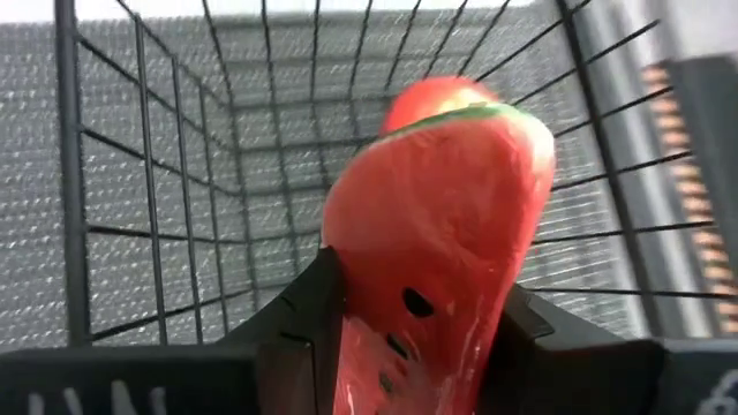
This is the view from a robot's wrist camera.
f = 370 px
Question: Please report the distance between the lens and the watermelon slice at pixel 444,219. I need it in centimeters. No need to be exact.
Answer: 7 cm

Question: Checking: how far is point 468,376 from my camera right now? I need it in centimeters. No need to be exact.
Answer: 7 cm

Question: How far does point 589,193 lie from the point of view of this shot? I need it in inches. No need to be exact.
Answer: 11 in

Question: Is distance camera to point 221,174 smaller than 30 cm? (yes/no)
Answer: Yes

